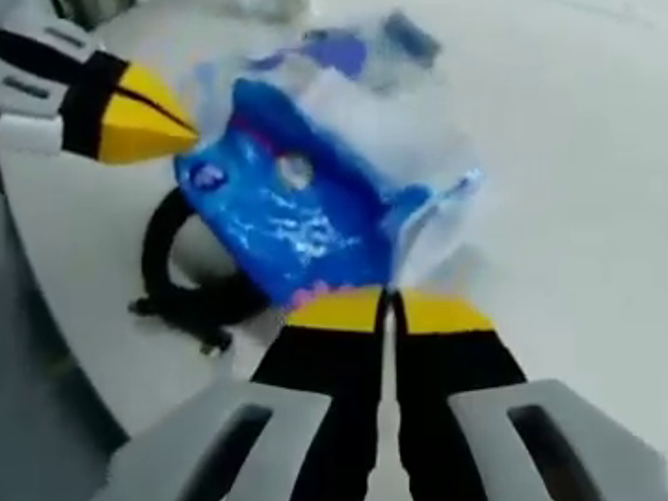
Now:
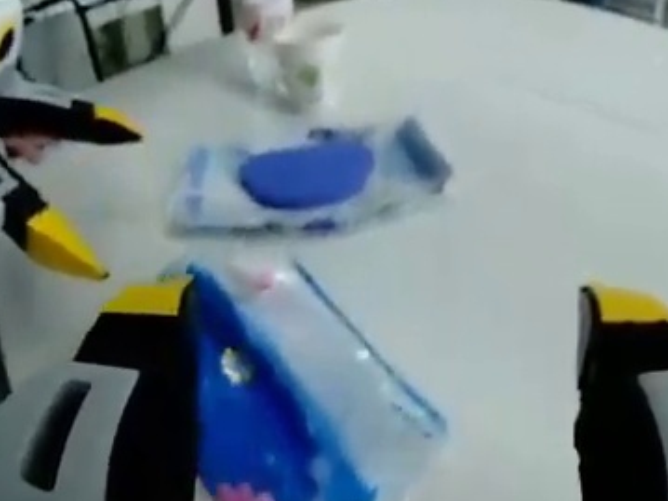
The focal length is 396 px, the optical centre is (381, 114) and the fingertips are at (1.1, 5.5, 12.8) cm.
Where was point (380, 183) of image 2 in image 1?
[375, 66]
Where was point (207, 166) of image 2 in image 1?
[215, 75]
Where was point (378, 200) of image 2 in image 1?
[376, 79]
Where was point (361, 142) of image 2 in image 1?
[353, 37]
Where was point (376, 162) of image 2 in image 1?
[369, 51]
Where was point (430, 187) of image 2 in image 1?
[423, 63]
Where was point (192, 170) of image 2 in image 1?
[202, 81]
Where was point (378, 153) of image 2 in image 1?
[370, 43]
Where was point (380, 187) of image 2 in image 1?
[376, 69]
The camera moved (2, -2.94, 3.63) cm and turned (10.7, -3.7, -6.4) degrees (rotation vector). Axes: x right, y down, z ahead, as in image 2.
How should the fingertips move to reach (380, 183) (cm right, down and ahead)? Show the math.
Match in image 1: (375, 66)
Lens distortion: small
Corrected for the turn = (375, 66) rotated by (-10.7, 3.7, 6.4) degrees = (402, 141)
Parallax in y = 141 - 183 = -42 px
Pixels from centre = 141 - 114 = 27 px
Depth = (focal length * move down - pixels from centre * move ahead) / parallax = (396 * (-2.94) - 27 * 3.63) / (-42) = (-1164.24 - 98.01) / (-42) = -1262.25 / (-42) = 30.1 cm
Right of the camera = (x - centre x) * depth / focal length = (380 - 381) * 30.1 / 396 = -0.1 cm
Down from the camera = (y - centre y) * depth / focal length = (183 - 114) * 30.1 / 396 = 5.2 cm
From the fingertips = (right, down, depth) - fingertips = (-0.1, 5.2, 30.1) - (1.1, 5.5, 12.8) = (-1.2, -0.3, 17.3) cm
Would closing now pinch that exact spot? no
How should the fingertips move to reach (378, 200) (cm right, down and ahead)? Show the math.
Match in image 1: (376, 79)
Lens distortion: small
Corrected for the turn = (376, 79) rotated by (-10.7, 3.7, 6.4) degrees = (401, 154)
Parallax in y = 154 - 200 = -46 px
Pixels from centre = 154 - 114 = 40 px
Depth = (focal length * move down - pixels from centre * move ahead) / parallax = (396 * (-2.94) - 40 * 3.63) / (-46) = (-1164.24 - 145.2) / (-46) = -1309.44 / (-46) = 28.5 cm
Right of the camera = (x - centre x) * depth / focal length = (378 - 381) * 28.5 / 396 = -0.2 cm
Down from the camera = (y - centre y) * depth / focal length = (200 - 114) * 28.5 / 396 = 6.2 cm
From the fingertips = (right, down, depth) - fingertips = (-0.2, 6.2, 28.5) - (1.1, 5.5, 12.8) = (-1.3, 0.7, 15.7) cm
Would closing now pinch that exact spot? no
